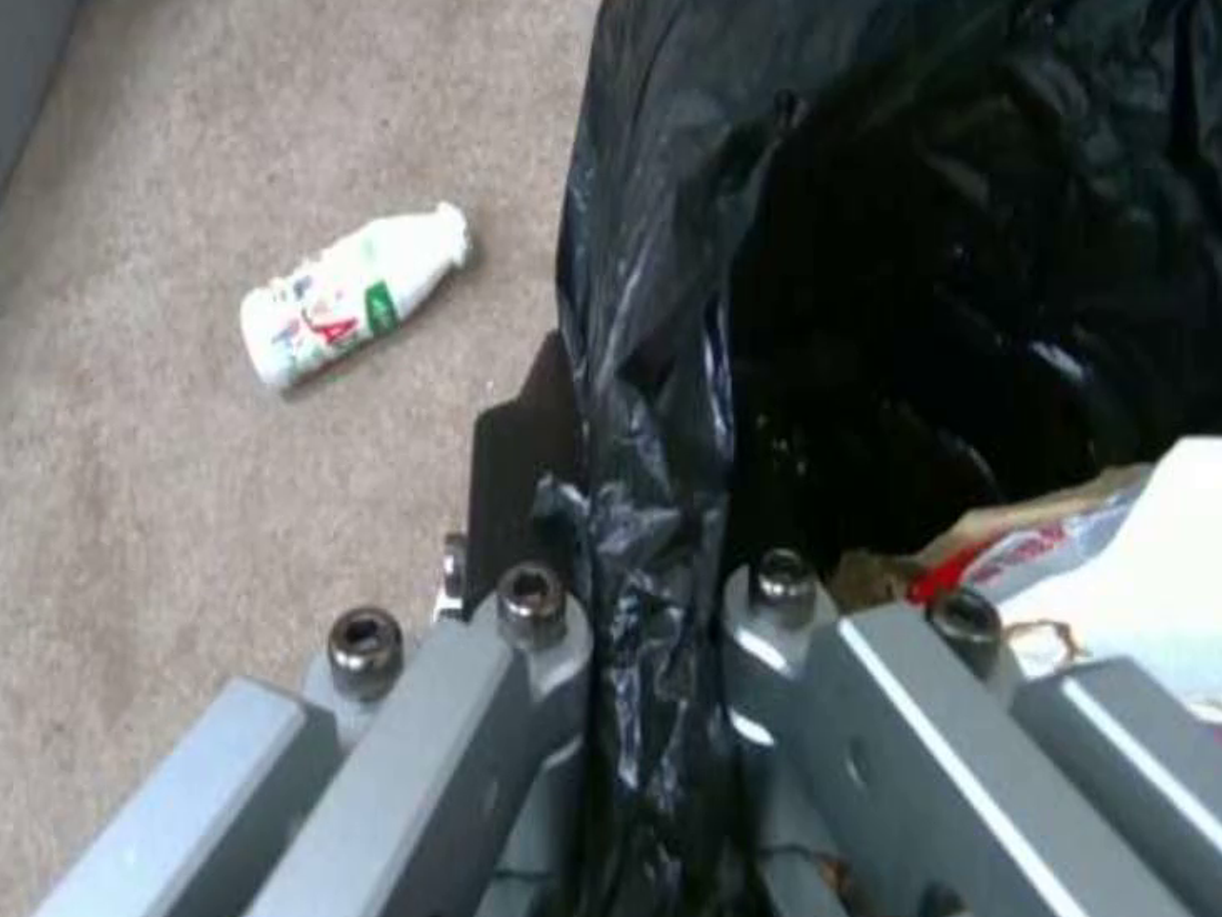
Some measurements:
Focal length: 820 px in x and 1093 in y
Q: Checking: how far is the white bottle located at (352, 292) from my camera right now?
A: Roughly 49.4 cm.
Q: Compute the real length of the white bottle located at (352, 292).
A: Roughly 14.5 cm.
